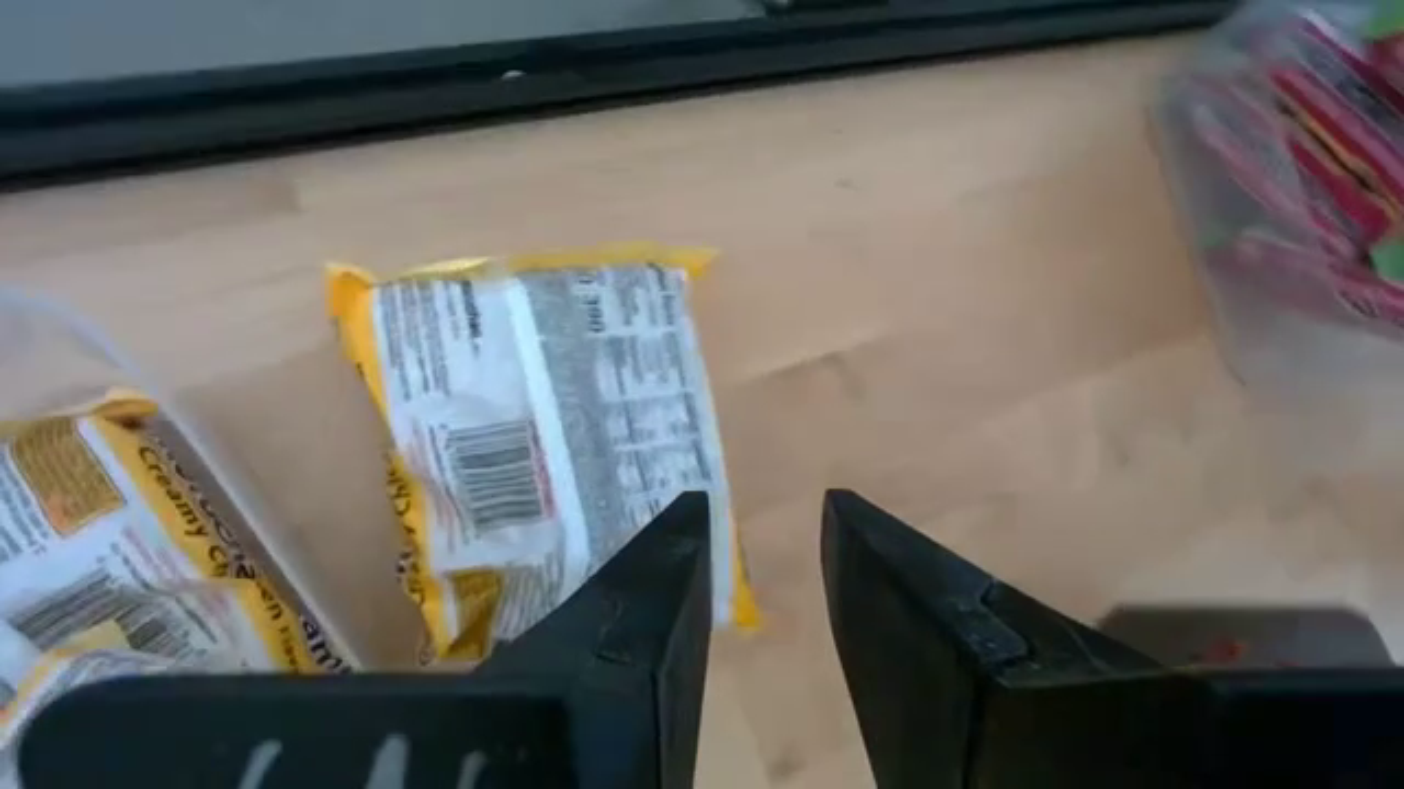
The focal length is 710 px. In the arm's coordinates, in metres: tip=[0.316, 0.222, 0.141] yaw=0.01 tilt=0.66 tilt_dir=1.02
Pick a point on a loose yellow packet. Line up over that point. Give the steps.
Loose yellow packet: at (538, 439)
Spot straight below the gripper: (605, 533)
Gap right in the picture ≈ -0.021 m
Gap up in the picture ≈ 0.026 m
Picture right, in the arm's axes = (cos(yaw), sin(yaw)) = (cos(0.01), sin(0.01)) = (1.000, 0.010)
Picture up, in the arm's axes = (-sin(yaw), cos(yaw)) = (-0.010, 1.000)
Move = gap right × picture right + gap up × picture up = -0.021 × (1.000, 0.010) + 0.026 × (-0.010, 1.000) = (-0.021, 0.026) m
Target = tip + move = (0.316, 0.222) + (-0.021, 0.026) = (0.295, 0.248) m
Distance to move = √((-0.021)² + 0.026²) = 0.033 m
Already lined up (within 0.02 m)? 0.033 ≥ 0.02, so no
